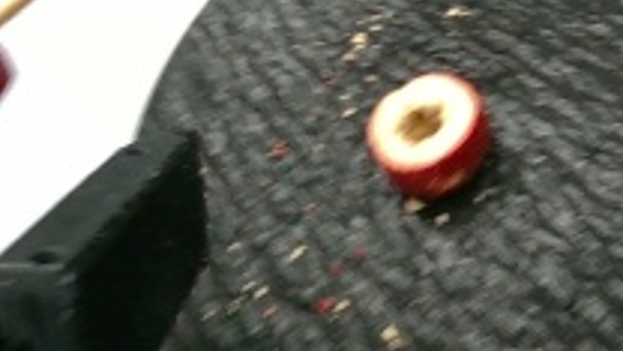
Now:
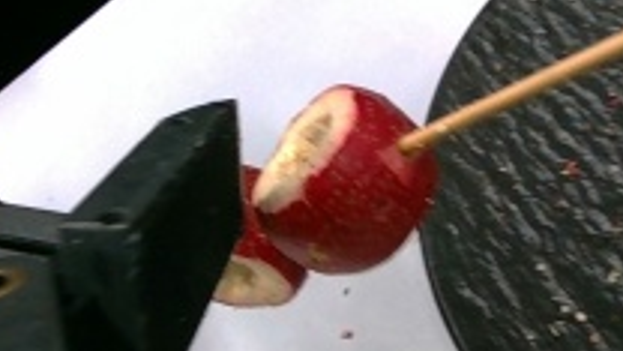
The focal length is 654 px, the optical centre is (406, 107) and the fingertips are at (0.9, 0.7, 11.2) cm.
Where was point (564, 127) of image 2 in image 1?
[280, 108]
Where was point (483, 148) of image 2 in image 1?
[202, 130]
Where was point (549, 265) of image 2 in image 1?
[244, 244]
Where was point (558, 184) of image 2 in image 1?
[266, 164]
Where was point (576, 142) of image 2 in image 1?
[288, 123]
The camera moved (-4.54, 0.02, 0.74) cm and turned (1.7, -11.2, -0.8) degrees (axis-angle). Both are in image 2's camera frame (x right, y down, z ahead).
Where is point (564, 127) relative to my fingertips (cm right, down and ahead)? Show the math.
In image 1: (280, 108)
Lens distortion: small
Corrected for the turn = (280, 108) rotated by (-1.7, 11.2, 0.8) degrees = (409, 126)
Shift in x = 409 − 564 = -155 px
Pixels from centre = 409 − 406 = 3 px
Depth = (focal length × move right − pixels from centre × move ahead) / shift = (654 × (-4.54) − 3 × 0.74) / (-155) = (-2969.16 − 2.22) / (-155) = -2971.38 / (-155) = 19.2 cm
Right of the camera = (x − centre x) × depth / focal length = (564 − 406) × 19.2 / 654 = 4.6 cm
Down from the camera = (y − centre y) × depth / focal length = (127 − 107) × 19.2 / 654 = 0.6 cm
Offset = (right, down, depth) − fingertips = (4.6, 0.6, 19.2) − (0.9, 0.7, 11.2) = (3.7, -0.1, 8.0) cm
If I closed now, would that point be between the fingertips? no
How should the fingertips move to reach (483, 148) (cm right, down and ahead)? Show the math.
In image 1: (202, 130)
Lens distortion: small
Corrected for the turn = (202, 130) rotated by (-1.7, 11.2, 0.8) degrees = (335, 146)
Shift in x = 335 − 483 = -148 px
Pixels from centre = 335 − 406 = -71 px
Depth = (focal length × move right − pixels from centre × move ahead) / shift = (654 × (-4.54) − (-71) × 0.74) / (-148) = (-2969.16 − (-52.54)) / (-148) = -2916.62 / (-148) = 19.7 cm
Right of the camera = (x − centre x) × depth / focal length = (483 − 406) × 19.7 / 654 = 2.3 cm
Down from the camera = (y − centre y) × depth / focal length = (148 − 107) × 19.7 / 654 = 1.2 cm
Offset = (right, down, depth) − fingertips = (2.3, 1.2, 19.7) − (0.9, 0.7, 11.2) = (1.4, 0.5, 8.5) cm
If I closed now, would that point be between the fingertips? no
